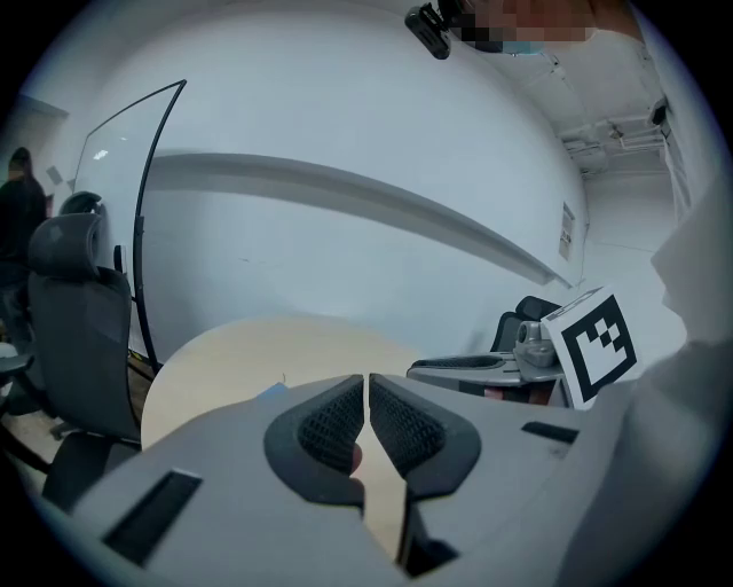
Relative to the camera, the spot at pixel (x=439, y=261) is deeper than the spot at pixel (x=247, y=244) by 252 mm.
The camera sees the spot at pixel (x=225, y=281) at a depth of 840 mm.
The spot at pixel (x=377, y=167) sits 734 mm from the camera.
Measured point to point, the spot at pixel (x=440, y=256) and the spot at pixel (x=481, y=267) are 402 mm apart.
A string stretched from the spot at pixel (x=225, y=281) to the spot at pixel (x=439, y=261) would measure 1326 mm.
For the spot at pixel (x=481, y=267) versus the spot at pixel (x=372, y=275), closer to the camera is the spot at pixel (x=372, y=275).
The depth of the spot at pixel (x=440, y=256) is 1068 mm.
